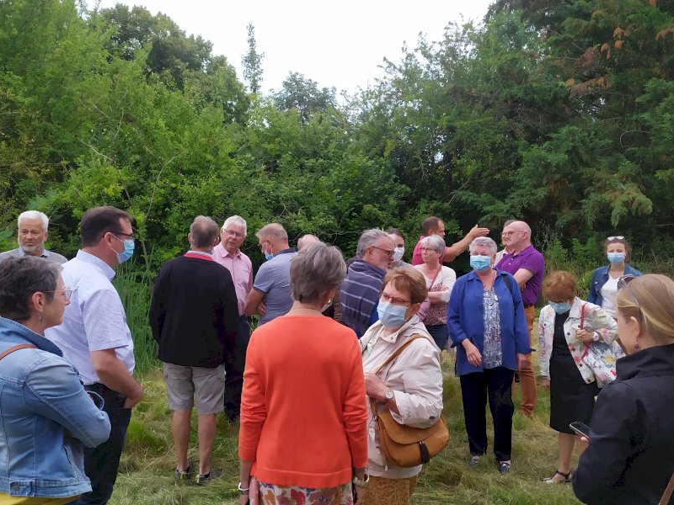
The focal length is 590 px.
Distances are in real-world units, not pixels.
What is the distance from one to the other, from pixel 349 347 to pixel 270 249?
293 cm

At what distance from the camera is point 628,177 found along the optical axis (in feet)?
39.6

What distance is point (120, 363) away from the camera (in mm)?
2790

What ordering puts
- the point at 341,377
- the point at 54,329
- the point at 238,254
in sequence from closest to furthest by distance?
the point at 341,377
the point at 54,329
the point at 238,254

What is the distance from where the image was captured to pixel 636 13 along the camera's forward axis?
12.0m

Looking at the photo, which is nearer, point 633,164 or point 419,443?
point 419,443

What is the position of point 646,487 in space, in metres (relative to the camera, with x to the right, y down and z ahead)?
(1.00, 0.76, 1.90)

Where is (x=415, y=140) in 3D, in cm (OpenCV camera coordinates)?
(195, -279, 1465)

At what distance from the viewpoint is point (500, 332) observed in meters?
4.61

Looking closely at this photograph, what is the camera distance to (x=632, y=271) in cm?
522

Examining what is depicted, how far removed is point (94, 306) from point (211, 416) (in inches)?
74.0

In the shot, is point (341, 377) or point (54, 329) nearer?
point (341, 377)

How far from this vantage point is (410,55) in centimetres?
1590

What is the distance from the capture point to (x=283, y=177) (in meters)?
12.7

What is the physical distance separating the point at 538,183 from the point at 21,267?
488 inches

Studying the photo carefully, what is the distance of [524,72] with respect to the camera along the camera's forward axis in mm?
14074

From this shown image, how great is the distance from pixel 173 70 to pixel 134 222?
41.8 ft

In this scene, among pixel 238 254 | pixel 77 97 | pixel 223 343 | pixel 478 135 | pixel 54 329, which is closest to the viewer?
pixel 54 329

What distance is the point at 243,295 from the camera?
540 centimetres

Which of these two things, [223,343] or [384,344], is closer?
[384,344]

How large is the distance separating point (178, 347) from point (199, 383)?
1.14ft

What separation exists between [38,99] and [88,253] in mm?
9855

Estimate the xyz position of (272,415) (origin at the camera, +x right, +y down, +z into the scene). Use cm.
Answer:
(-26, 65, 235)
